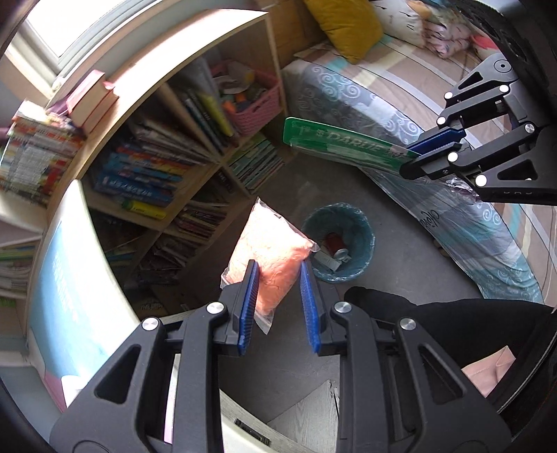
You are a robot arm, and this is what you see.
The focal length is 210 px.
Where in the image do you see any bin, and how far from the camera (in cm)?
(362, 240), 71.3 centimeters
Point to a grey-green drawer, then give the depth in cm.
Can't see any grey-green drawer.
